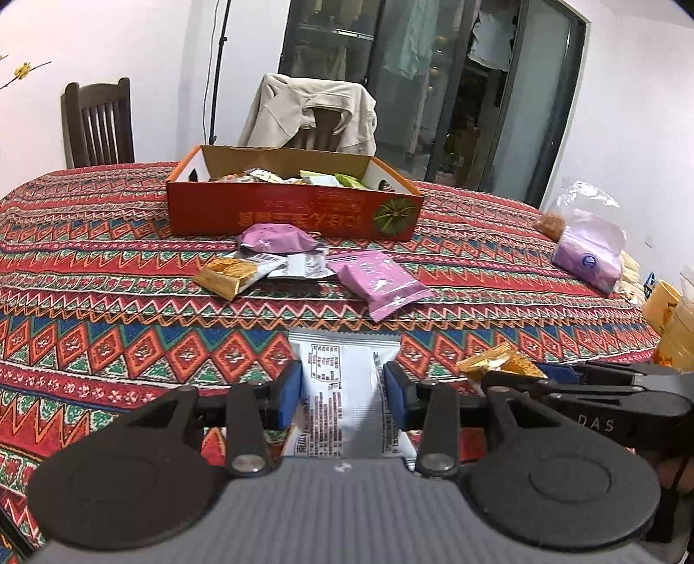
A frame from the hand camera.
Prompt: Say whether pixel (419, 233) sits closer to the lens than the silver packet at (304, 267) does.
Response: No

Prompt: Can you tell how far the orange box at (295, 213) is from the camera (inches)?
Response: About 14.8 in from the camera.

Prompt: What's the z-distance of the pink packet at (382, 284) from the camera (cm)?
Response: Around 30.2 cm.

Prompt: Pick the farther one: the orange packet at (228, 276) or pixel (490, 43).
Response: Pixel (490, 43).

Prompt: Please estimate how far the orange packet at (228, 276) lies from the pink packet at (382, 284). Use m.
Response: Roughly 0.141 m.

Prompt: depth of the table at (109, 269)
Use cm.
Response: It's 27.6 cm away.

